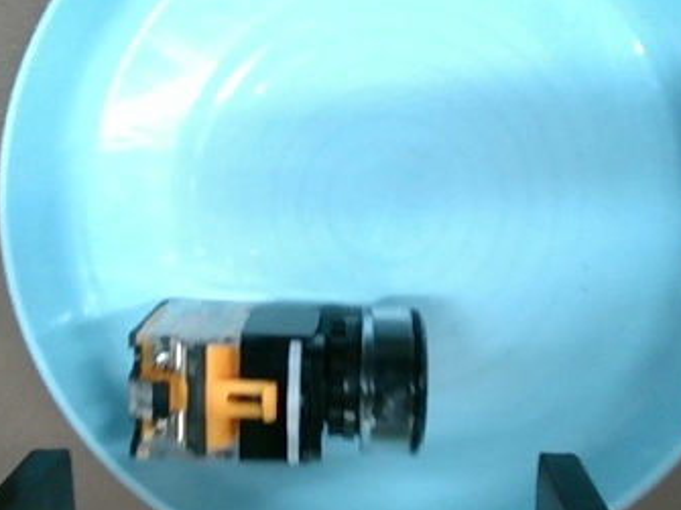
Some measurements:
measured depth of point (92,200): 196 mm
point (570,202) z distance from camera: 198 mm
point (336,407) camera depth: 180 mm
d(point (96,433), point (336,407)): 60 mm
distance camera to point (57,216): 194 mm
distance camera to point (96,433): 194 mm
